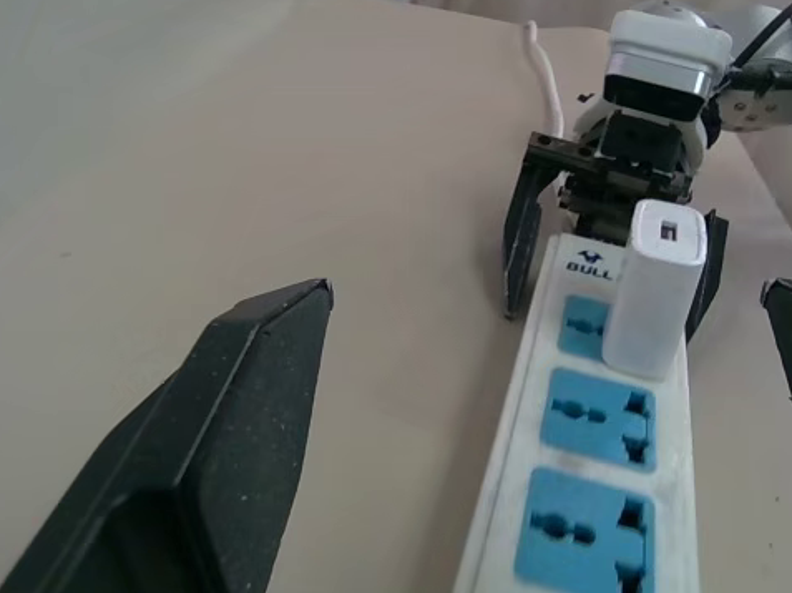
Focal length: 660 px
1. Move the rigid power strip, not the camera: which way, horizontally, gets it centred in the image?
left
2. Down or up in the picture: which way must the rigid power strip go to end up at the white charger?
up
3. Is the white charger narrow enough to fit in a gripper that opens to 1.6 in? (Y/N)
Y
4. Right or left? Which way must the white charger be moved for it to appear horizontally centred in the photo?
left
